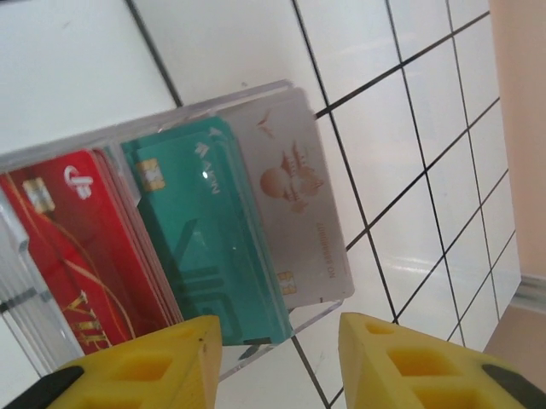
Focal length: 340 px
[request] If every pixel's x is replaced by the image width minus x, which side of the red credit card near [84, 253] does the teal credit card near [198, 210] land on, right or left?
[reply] left
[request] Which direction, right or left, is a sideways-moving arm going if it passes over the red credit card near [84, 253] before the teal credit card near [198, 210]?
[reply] right
